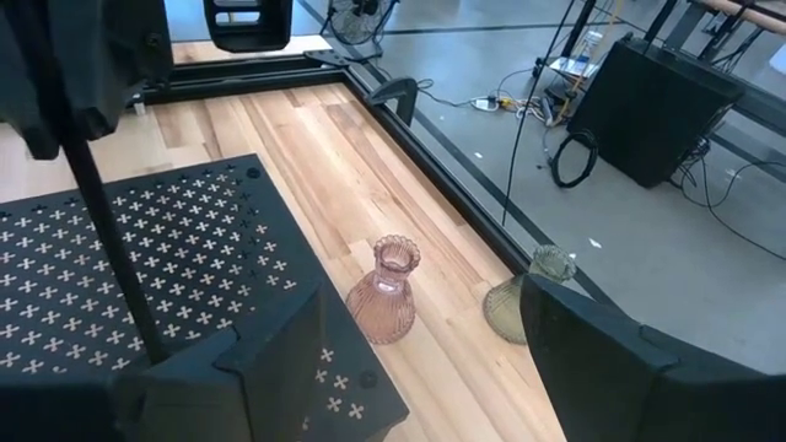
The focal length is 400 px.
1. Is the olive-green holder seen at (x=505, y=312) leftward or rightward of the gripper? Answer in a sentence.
To line up with the olive-green holder seen at (x=505, y=312), the gripper must shift right.
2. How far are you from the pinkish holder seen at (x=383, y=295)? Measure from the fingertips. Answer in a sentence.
The gap between the jaw tips and the pinkish holder seen at (x=383, y=295) is about 246 mm.
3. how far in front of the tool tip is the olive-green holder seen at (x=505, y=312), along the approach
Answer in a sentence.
Looking down the gripper's axis, the fingertips are behind the olive-green holder seen at (x=505, y=312) by 239 mm.
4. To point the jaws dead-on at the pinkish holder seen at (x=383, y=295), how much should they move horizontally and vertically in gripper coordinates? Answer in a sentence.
The alignment correction needed for the pinkish holder seen at (x=383, y=295) in the tool frame is 16 mm left and 127 mm down.
